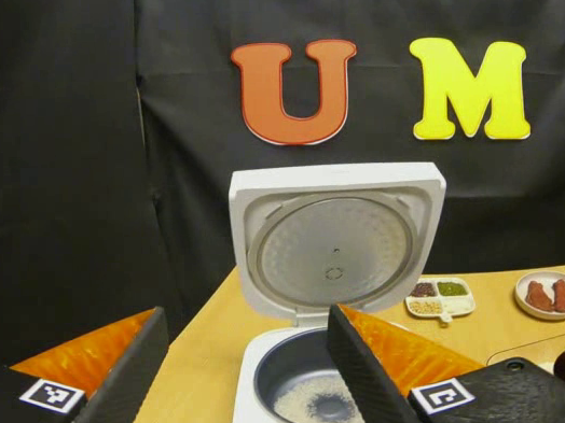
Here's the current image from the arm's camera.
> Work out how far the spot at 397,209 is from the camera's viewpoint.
approximately 345 mm
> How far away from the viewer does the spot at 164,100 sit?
approximately 834 mm
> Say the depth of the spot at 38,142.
approximately 579 mm
